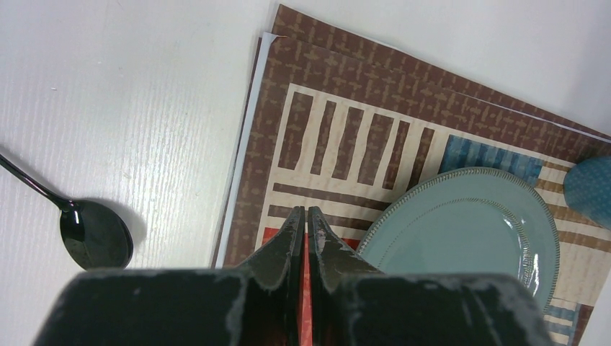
Operator: how far away is the spoon from the camera in this shot
Give it in centimeters. No need to be exact.
Robot: 20 cm
Operator: Is the plate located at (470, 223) less than 13 cm from where the fingers end? (Y/N)
Robot: N
Operator: hmm, the spoon... left of my hand or right?
Robot: left
